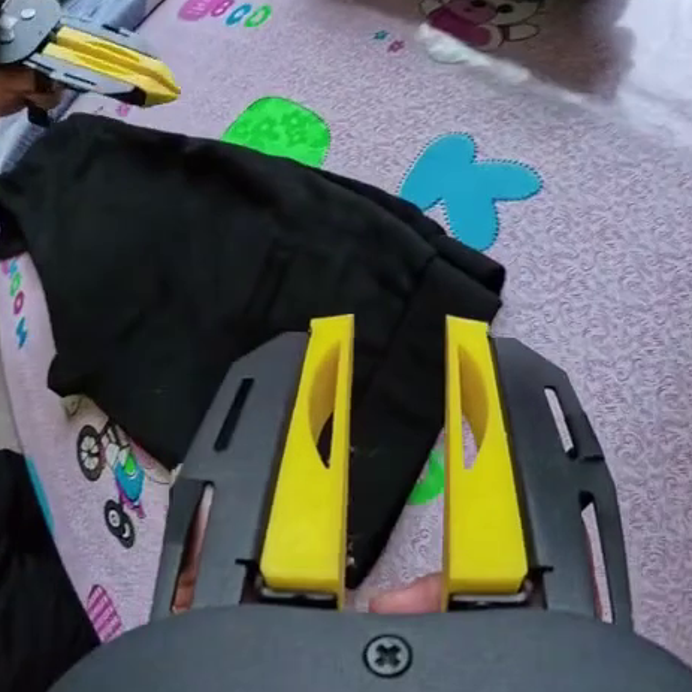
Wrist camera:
**Question:** Can you tell how far the point at column 502, row 108 is from the camera (m)?
**Answer:** 0.241

**Question:** How long would a straight line from the point at column 428, row 272 to the point at column 495, row 157 be (m)?
**Answer:** 0.097

**Question:** How far is the point at column 495, row 157 from me, looking through this camera (m)?
**Answer:** 0.237

**Question:** Calculate the distance from the point at column 63, row 437 to the point at column 502, row 108. Measure in m.
**Answer:** 0.490

**Question:** Looking at this photo, what's the depth of the point at column 63, row 437 (m)?
**Answer:** 0.374

**Question:** Who is nearer to the camera, the point at column 689, row 487 or the point at column 519, row 275?
**Answer:** point at column 689, row 487

**Question:** what is distance of the point at column 428, row 272 to the camera
Measure in m.
**Answer:** 0.216

**Question:** What depth does the camera see the point at column 483, row 212 at (m)?
**Answer:** 0.234

